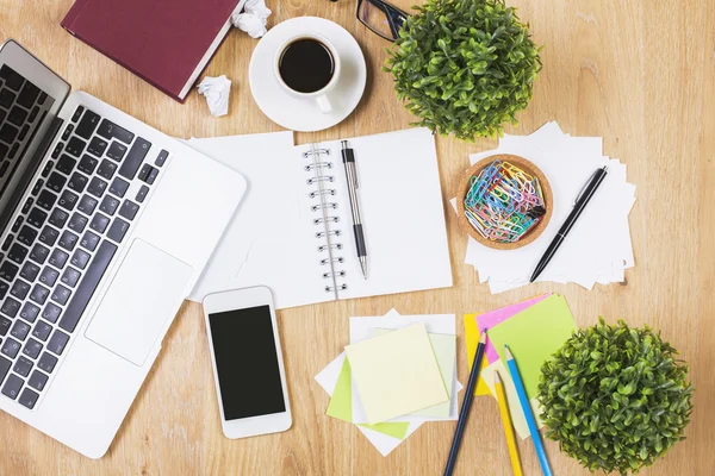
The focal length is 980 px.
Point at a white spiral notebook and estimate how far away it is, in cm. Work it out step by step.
Location: (319, 219)
Opposite edges: (229, 226), (443, 214)
Apparent size = sqrt((443 - 229)^2 + (226 - 214)^2) = 214 px
Real size: about 20.4 cm
Distance = focal length * real size / apparent size = 980 * 20.4 / 214 = 93.4 cm
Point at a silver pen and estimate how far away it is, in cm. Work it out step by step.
Location: (354, 205)
Opposite edges: (346, 141), (366, 279)
Apparent size = sqrt((366 - 346)^2 + (279 - 141)^2) = 139 px
Real size: about 13.2 cm
Distance = focal length * real size / apparent size = 980 * 13.2 / 139 = 93.1 cm
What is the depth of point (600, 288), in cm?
92.8
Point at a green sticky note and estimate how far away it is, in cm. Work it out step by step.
Location: (534, 337)
Opposite edges: (505, 364), (563, 296)
Apparent size = sqrt((563 - 505)^2 + (364 - 296)^2) = 89 px
Real size: about 8.4 cm
Distance = focal length * real size / apparent size = 980 * 8.4 / 89 = 92.5 cm
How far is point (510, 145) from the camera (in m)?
0.929
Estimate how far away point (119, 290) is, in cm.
91.8
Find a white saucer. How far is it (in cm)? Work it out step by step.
Location: (306, 107)
Opposite edges: (250, 89), (365, 64)
Apparent size = sqrt((365 - 250)^2 + (89 - 64)^2) = 118 px
Real size: about 11.0 cm
Distance = focal length * real size / apparent size = 980 * 11.0 / 118 = 91.4 cm
